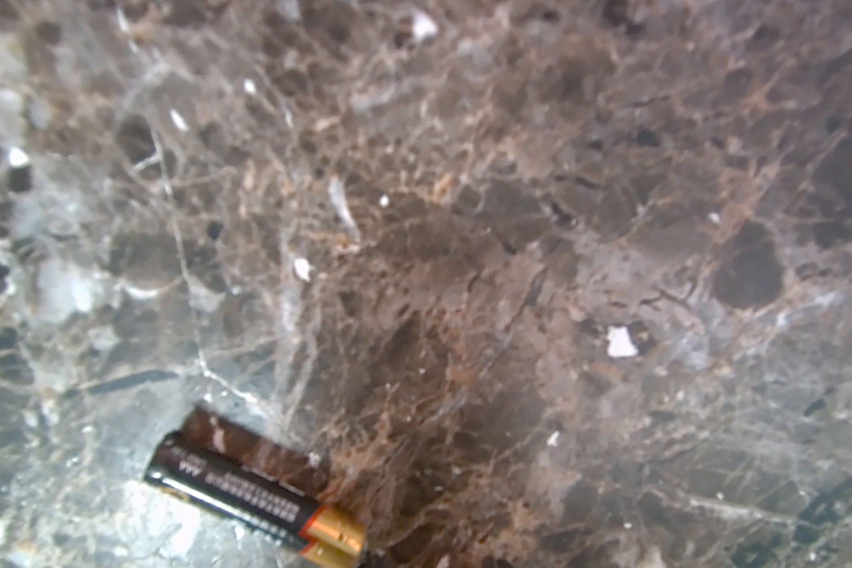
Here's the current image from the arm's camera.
Q1. What's the overall length of the battery at pixel (193, 473) in centimeters? Number only.
A1. 4.2

Q2. how far away is the battery at pixel (193, 473) from the camera in this shot
Measure in centimeters. Number only.
A2. 7.7

